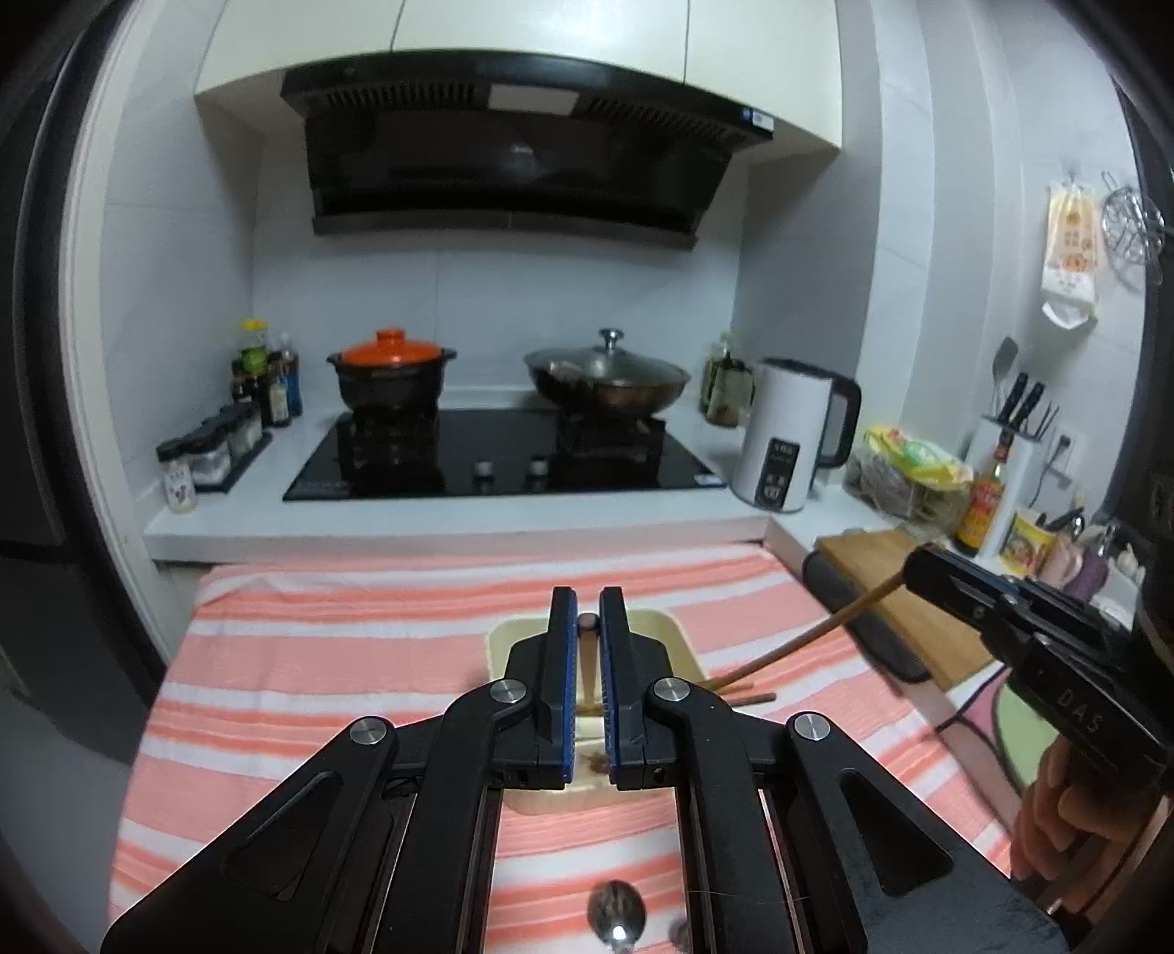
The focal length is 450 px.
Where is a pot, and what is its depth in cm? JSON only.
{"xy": [605, 379], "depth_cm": 75.6}
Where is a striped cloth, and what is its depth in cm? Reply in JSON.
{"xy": [287, 654], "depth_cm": 41.4}
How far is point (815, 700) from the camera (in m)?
0.43
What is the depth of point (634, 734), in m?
0.06
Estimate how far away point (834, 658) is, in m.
0.49
